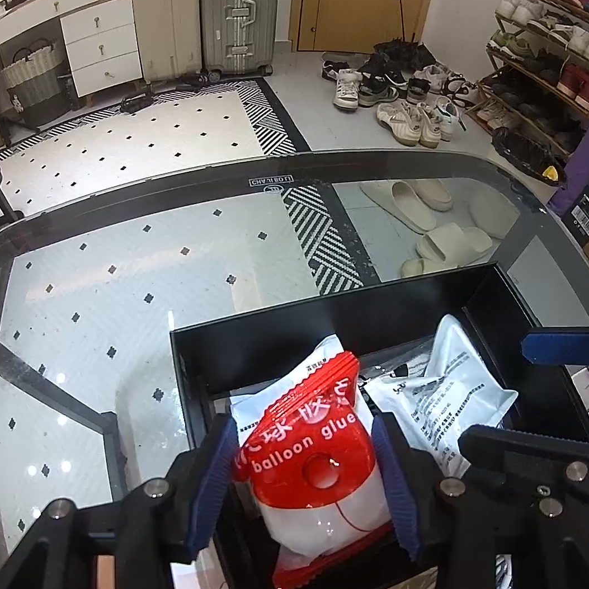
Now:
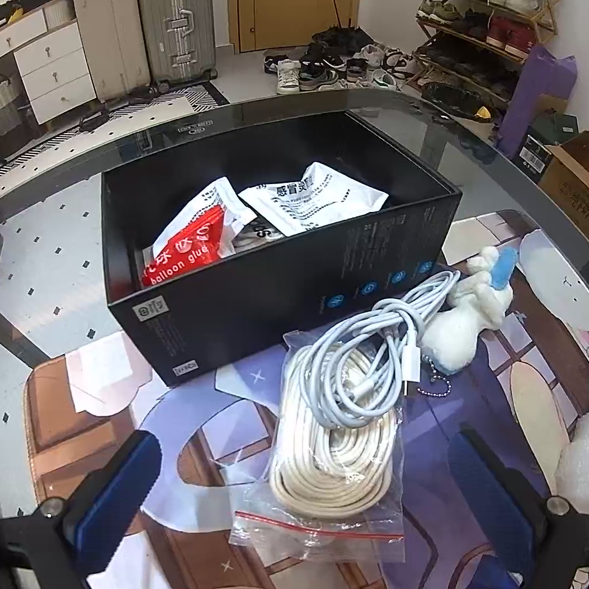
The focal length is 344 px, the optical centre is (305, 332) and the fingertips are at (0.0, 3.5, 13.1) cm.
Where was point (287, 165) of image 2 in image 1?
[408, 314]
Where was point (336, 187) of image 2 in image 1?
[468, 379]
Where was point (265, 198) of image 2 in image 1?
[388, 391]
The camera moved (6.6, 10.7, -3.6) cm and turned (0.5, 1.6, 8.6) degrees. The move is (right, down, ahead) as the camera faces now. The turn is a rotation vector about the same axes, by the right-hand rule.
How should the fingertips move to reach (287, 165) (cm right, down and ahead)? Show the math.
Match in image 1: (408, 314)
Lens distortion: too large to triangulate
Depth by eye: about 22.5 cm
Right of the camera: about -1.3 cm
Down from the camera: about -11.9 cm
From the fingertips = (right, down, depth) - fingertips = (-1.3, -11.9, 22.5) - (0.0, 3.5, 13.1) = (-1.3, -15.4, 9.4) cm
Would closing now pinch that exact spot? no
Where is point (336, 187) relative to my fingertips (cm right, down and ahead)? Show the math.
Match in image 1: (468, 379)
Lens distortion: noticeable, but triangulation still works here
Without the rotation = (468, 379) rotated by (-0.5, -1.6, -8.6) degrees = (462, 358)
Parallax in y = 358 - 187 = 171 px
Pixels from centre = 358 - 332 = 26 px
Depth = (focal length * move down - pixels from centre * move ahead) / parallax = (344 * 10.7 - 26 * (-3.6)) / 171 = (3680.8 - (-93.6)) / 171 = 3774.4 / 171 = 22.1 cm
Right of the camera: about 2.1 cm
Down from the camera: about -9.9 cm
From the fingertips = (right, down, depth) - fingertips = (2.1, -9.9, 22.1) - (0.0, 3.5, 13.1) = (2.1, -13.4, 9.0) cm
Would closing now pinch that exact spot? no
